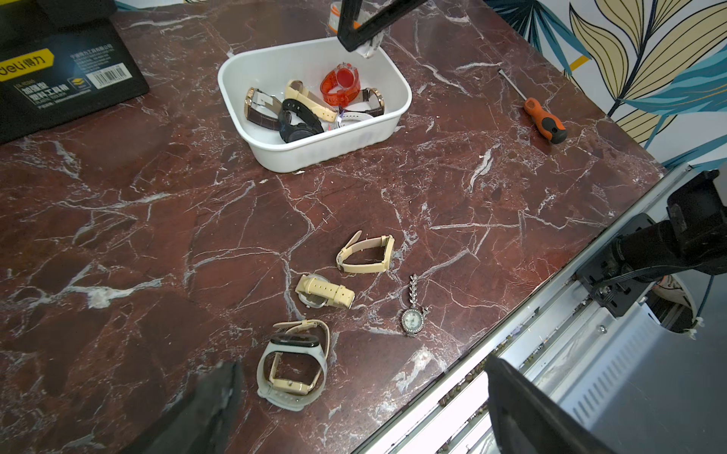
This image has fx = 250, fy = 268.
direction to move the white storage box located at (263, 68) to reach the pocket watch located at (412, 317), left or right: right
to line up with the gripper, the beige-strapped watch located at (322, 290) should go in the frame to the right.
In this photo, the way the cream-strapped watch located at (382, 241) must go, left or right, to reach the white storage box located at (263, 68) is left.
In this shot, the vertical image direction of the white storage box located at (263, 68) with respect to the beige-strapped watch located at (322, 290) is up.
